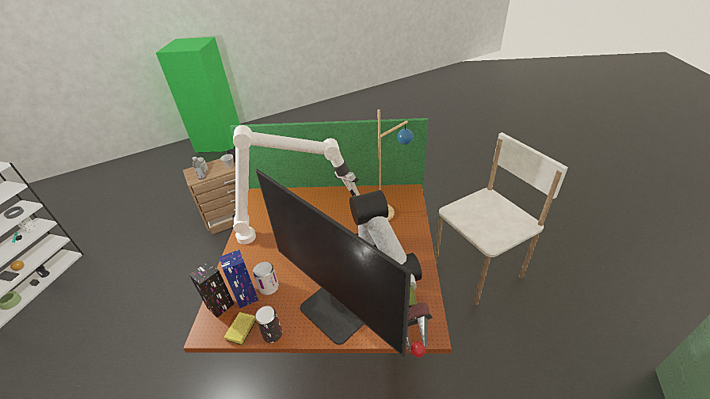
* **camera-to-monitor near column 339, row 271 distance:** 1.07 meters
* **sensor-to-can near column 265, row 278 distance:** 1.29 meters
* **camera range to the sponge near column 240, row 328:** 1.22 meters
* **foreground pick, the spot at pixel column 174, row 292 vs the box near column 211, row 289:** The box near column 211, row 289
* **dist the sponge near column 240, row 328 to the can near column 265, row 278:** 0.18 meters
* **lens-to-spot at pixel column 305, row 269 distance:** 1.28 meters
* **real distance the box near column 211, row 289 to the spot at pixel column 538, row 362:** 1.67 meters
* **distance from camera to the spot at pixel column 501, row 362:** 1.89 meters
